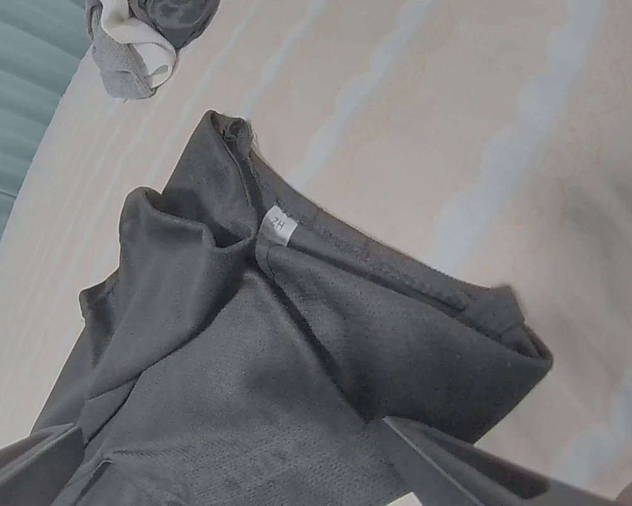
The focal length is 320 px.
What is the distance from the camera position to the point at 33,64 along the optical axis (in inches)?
37.36

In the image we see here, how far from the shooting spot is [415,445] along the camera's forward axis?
7.9 cm

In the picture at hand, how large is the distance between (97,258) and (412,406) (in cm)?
29.4

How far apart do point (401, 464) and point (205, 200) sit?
0.521ft

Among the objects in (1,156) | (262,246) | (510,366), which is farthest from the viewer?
(1,156)

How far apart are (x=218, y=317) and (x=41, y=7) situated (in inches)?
65.14

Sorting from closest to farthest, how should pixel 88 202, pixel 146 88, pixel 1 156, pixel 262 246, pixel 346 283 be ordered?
pixel 346 283, pixel 262 246, pixel 146 88, pixel 88 202, pixel 1 156

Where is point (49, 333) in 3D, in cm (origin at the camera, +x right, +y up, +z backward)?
(-32.2, -10.0, -30.3)

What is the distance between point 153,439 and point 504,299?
0.175 meters

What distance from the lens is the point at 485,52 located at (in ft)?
0.402

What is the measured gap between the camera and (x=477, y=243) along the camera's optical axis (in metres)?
0.109

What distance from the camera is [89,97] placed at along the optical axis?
1.710ft

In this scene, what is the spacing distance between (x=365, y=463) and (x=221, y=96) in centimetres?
23.6

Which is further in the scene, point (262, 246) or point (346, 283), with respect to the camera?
point (262, 246)

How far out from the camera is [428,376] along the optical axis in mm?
101

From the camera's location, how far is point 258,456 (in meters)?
0.115

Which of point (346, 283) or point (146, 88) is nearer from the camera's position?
point (346, 283)

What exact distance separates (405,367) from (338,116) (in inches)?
4.52

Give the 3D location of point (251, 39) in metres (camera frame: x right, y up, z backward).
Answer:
(-0.040, 0.162, -0.220)

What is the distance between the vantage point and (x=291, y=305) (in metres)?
0.133

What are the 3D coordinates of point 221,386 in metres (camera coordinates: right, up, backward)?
(-0.040, -0.060, -0.135)

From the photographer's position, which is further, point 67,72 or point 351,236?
point 67,72

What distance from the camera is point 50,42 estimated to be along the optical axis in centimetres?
95.0
